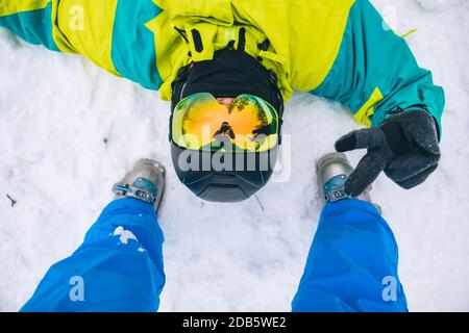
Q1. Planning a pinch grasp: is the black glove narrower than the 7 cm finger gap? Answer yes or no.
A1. No

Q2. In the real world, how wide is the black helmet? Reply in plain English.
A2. Best guess: 24.2 cm.

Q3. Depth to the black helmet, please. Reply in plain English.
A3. The camera is 84.9 cm from the black helmet.

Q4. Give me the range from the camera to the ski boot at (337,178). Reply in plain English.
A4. Approximately 106.1 cm.

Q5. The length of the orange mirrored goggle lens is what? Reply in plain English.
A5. About 16.5 cm.

